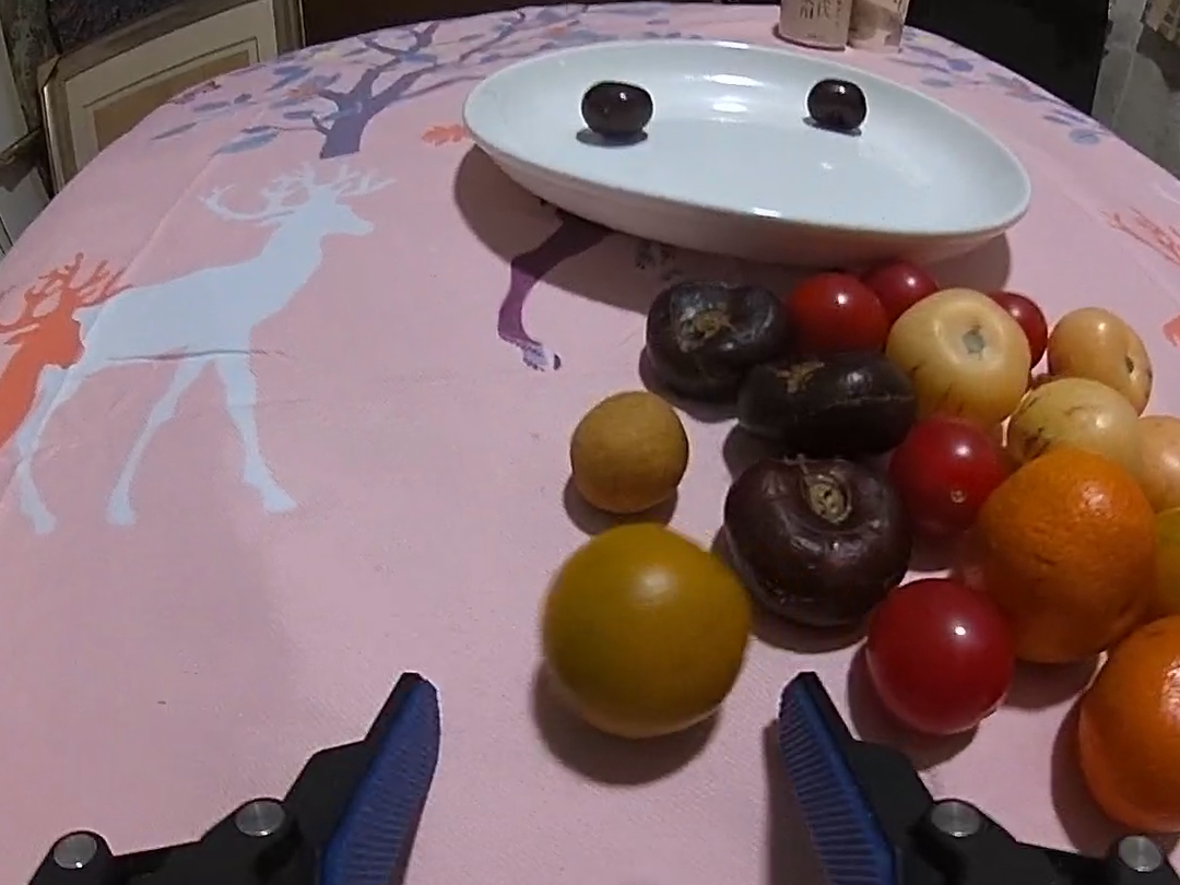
The real-world width of the yellow-green fruit is close to 4 cm.
The estimated depth of the white oval plate from the camera is 26 cm.
As far as I can tell, the pink deer tablecloth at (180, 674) is 13 cm from the camera.
The yellow-green fruit sits 10 cm from the camera.
